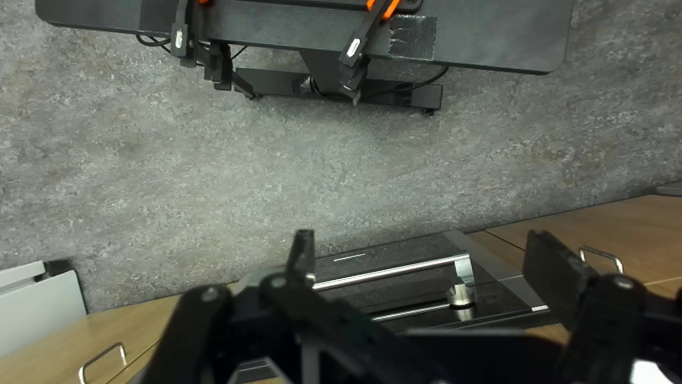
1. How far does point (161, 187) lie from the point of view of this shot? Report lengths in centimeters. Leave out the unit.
130.4
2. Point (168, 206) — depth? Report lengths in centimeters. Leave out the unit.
130.4
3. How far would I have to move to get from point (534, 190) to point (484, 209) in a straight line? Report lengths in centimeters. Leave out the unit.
15.9
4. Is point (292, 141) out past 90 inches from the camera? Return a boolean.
False
